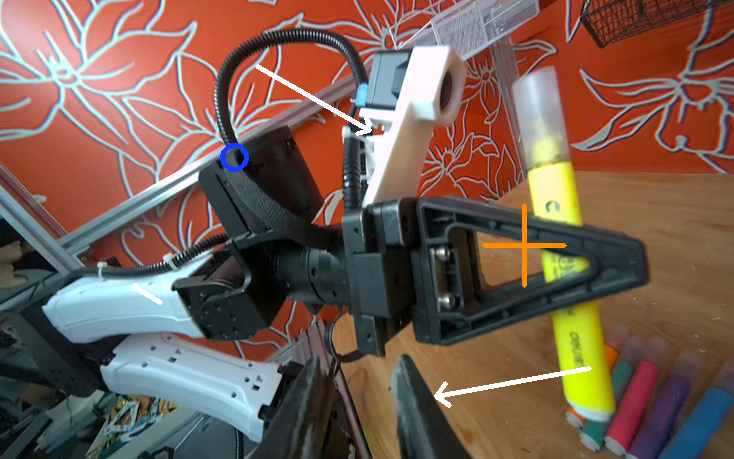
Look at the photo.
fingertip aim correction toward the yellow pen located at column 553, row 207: right 7.9 cm, then up 4.7 cm
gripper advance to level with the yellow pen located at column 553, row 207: 3.1 cm
